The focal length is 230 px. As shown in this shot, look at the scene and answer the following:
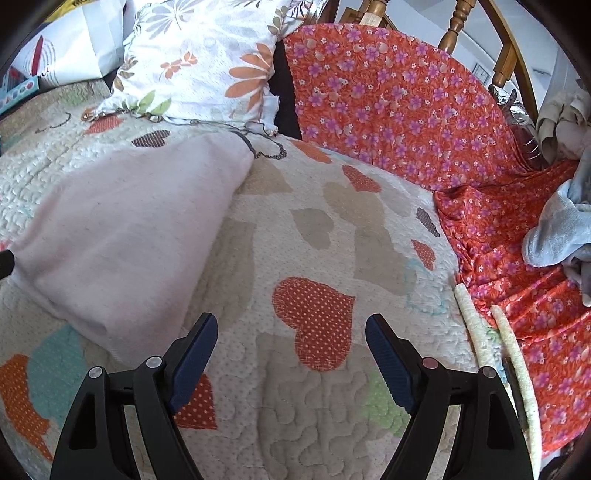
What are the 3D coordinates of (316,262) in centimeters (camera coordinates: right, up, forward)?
(2.7, -0.9, 24.9)

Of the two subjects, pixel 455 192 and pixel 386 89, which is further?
pixel 455 192

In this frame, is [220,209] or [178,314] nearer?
[178,314]

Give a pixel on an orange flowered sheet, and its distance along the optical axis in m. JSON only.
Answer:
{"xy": [425, 122], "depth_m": 0.407}

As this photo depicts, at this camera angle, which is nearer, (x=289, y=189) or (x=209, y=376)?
(x=209, y=376)

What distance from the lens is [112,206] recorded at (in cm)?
13.0

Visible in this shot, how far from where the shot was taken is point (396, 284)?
275mm

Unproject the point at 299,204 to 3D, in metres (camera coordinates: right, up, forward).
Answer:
(0.009, 0.067, 0.300)

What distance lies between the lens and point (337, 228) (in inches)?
11.83

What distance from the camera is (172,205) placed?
0.478 feet

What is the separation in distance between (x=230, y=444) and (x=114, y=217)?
175 millimetres

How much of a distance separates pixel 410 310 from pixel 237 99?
0.46 meters

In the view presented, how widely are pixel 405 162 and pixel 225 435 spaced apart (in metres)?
0.64

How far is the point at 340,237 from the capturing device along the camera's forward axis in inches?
11.47

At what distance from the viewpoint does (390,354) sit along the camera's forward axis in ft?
0.26

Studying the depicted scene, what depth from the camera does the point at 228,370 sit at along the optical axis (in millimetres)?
143

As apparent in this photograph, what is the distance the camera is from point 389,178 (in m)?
0.48

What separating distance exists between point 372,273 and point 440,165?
44.8cm
